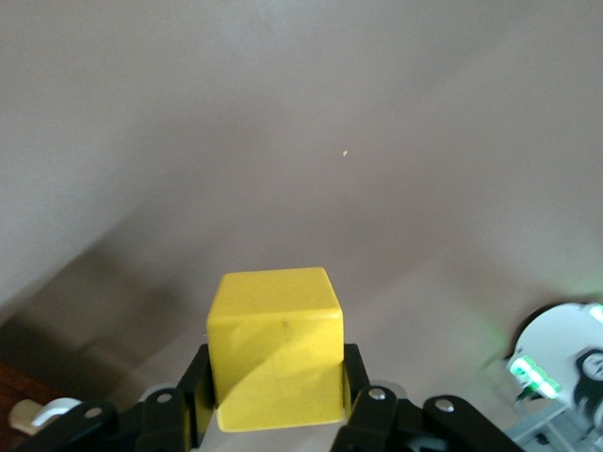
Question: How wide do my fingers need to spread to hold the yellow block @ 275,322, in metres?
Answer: 0.048 metres

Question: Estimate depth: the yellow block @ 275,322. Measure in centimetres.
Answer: 12.8 centimetres

